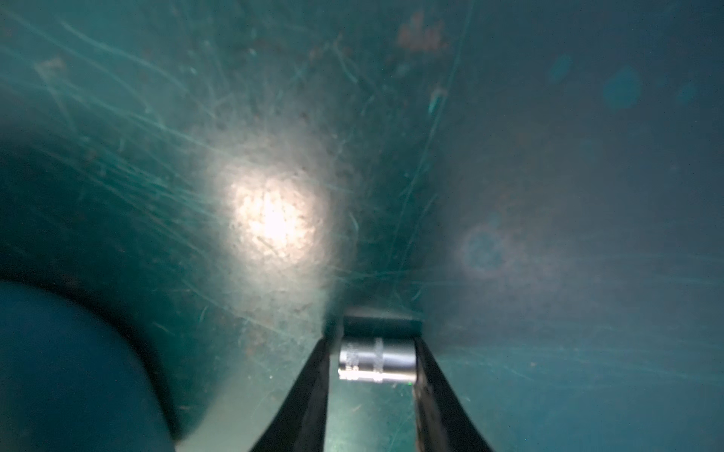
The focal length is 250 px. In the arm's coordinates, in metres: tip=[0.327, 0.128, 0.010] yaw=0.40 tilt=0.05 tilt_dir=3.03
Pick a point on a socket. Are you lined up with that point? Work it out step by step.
Socket: pixel (376, 359)
Going straight down, the gripper lands at: (373, 365)
Gap right in the image ≈ 0.001 m
Gap up in the image ≈ 0.012 m
Image right, in the arm's axes = (cos(yaw), sin(yaw)) = (cos(0.40), sin(0.40)) = (0.921, 0.389)
Image up, in the arm's axes = (-sin(yaw), cos(yaw)) = (-0.389, 0.921)
Move = gap right × image right + gap up × image up = 0.001 × (0.921, 0.389) + 0.012 × (-0.389, 0.921) = (-0.004, 0.011) m
Goal = tip + move = (0.327, 0.128) + (-0.004, 0.011) = (0.323, 0.139) m
Length of the move = √((-0.004)² + 0.011²) = 0.012 m
Lined up (within 0.02 m)? 0.012 < 0.02, so yes
